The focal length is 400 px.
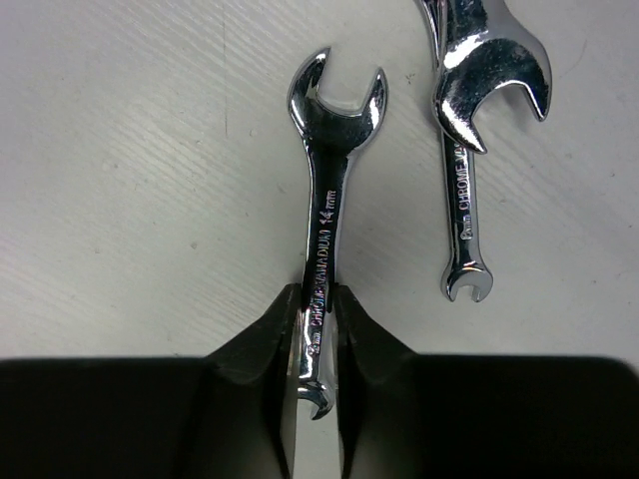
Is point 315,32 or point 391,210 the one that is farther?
point 391,210

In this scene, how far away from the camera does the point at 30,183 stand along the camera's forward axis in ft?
0.418

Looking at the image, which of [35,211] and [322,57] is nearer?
[322,57]

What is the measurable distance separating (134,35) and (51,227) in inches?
2.83

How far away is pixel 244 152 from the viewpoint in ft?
0.402

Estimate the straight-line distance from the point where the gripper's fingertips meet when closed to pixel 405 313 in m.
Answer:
0.036

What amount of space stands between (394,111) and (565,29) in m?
0.050

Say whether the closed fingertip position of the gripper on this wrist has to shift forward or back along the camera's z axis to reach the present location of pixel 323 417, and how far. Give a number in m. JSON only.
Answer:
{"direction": "forward", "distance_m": 0.028}

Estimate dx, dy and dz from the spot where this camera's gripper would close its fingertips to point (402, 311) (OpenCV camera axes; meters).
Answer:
(0.033, 0.008, 0.002)

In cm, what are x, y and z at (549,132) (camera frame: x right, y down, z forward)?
(7.2, -3.2, 12.0)

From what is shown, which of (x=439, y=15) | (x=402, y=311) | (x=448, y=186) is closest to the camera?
(x=439, y=15)

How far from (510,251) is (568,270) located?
0.025 m

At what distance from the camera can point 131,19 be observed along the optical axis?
10.6 cm

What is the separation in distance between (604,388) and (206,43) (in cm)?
11.5

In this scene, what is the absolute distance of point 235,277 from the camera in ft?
0.472

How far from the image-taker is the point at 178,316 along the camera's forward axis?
0.152 metres

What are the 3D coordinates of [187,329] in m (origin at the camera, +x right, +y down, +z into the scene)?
(-0.051, 0.036, 0.155)

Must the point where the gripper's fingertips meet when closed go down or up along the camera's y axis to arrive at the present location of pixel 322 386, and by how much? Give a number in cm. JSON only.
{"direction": "down", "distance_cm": 4.0}

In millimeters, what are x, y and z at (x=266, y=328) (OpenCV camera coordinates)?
(-12, 23, 98)

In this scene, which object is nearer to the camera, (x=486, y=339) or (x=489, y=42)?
(x=489, y=42)

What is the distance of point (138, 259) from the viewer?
140 mm

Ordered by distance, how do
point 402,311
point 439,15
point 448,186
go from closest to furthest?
point 439,15 → point 448,186 → point 402,311

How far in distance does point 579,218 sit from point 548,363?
0.123 m

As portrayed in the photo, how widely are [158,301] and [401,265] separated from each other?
92 millimetres

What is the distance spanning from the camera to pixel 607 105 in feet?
0.380

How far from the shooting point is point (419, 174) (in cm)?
12.6

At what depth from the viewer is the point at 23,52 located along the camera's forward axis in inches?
4.32
